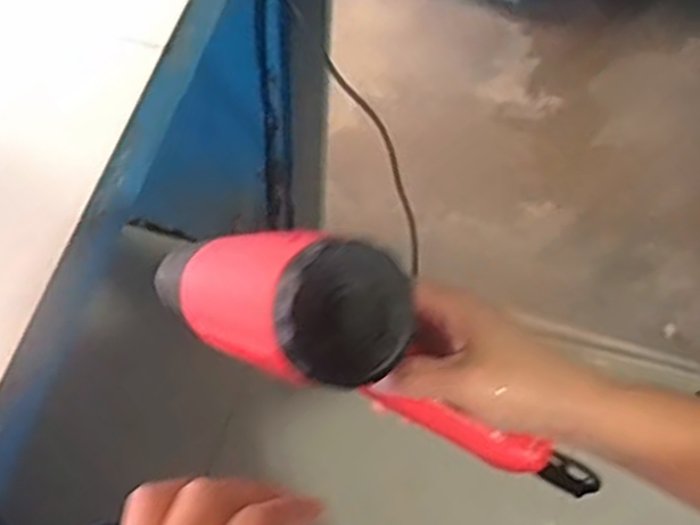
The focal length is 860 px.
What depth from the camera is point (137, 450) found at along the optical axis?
1346 mm

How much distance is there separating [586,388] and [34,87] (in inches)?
23.05

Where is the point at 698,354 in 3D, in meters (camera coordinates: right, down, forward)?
(0.685, 0.188, 1.739)

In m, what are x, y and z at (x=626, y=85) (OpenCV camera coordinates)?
(0.601, -0.375, 1.992)

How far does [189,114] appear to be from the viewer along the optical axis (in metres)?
1.47

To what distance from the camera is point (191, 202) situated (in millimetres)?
1637

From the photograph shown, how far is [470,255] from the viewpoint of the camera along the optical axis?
1.66m

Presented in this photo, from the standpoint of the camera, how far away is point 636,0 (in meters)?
1.94

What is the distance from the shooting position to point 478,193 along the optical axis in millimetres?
1925

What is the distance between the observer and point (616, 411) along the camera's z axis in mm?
441

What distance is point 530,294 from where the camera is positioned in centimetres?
162.7

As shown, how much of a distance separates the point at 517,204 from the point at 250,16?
907 millimetres

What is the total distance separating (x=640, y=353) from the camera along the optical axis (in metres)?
1.61

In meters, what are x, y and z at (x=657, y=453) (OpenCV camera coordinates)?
(0.155, 0.098, 0.437)

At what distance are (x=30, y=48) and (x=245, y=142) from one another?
0.62 metres

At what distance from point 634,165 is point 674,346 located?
1.458 ft
